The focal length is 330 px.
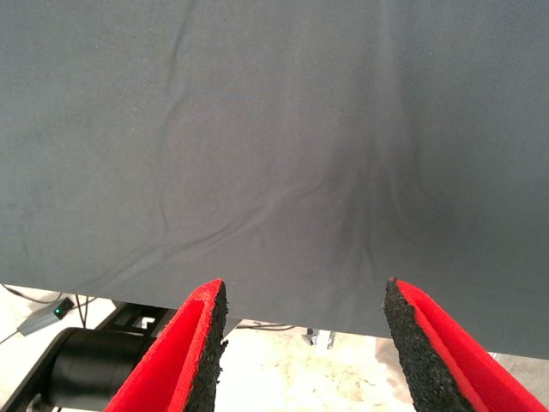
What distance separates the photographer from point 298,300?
0.295 metres

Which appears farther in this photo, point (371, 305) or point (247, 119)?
point (371, 305)

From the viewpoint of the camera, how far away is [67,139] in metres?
0.240

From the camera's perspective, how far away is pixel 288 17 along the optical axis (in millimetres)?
206

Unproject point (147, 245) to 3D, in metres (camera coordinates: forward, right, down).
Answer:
(0.275, -0.108, 0.027)

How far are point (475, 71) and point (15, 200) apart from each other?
0.354 m

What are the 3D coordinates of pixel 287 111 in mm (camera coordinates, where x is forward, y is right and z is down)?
(229, 7, -70)

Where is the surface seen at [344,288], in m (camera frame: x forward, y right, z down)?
(0.288, 0.058, 0.067)

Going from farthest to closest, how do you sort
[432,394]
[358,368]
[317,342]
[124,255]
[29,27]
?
[358,368]
[317,342]
[124,255]
[29,27]
[432,394]

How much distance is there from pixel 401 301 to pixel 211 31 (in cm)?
20.1

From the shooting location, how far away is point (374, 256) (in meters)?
0.274

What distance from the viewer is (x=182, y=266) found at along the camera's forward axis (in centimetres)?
28.3

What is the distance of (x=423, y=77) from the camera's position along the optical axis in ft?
0.718

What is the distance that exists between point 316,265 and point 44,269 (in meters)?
0.238

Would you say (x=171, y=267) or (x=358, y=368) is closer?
(x=171, y=267)

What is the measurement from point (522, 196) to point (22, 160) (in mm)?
381

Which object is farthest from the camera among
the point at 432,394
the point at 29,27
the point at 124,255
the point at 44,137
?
the point at 124,255

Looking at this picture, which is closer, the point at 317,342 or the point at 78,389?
the point at 78,389

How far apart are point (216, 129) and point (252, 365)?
69.16 inches

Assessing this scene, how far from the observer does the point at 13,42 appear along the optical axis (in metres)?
0.213

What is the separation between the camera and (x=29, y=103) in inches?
9.02

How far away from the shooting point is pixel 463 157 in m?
0.239

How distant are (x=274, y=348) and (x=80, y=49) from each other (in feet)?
5.592
